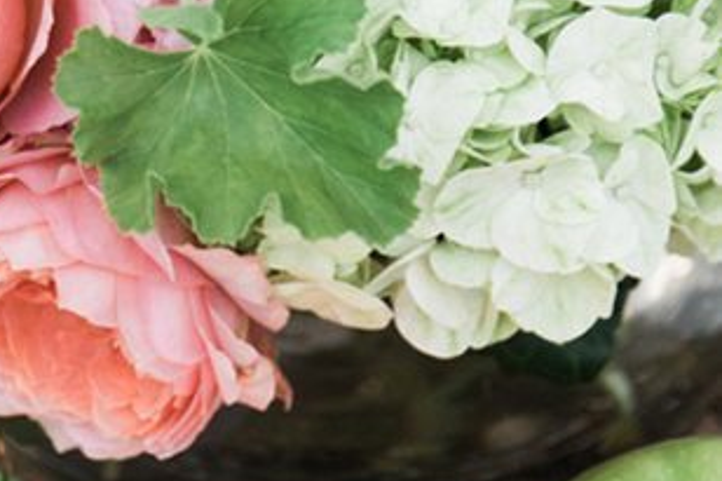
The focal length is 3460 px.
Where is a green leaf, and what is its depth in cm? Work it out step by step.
Pixel: (244, 113)
Edges: (62, 95), (394, 123)
Size in pixels = √((394 - 62)² + (123 - 95)²) = 333 px
Actual size ≈ 5.7 cm
Depth = focal length · actual size / size in pixels = 3460 · 5.7 / 333 = 59.2 cm
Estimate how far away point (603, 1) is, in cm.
61.5
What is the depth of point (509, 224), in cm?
62.2
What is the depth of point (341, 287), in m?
0.632
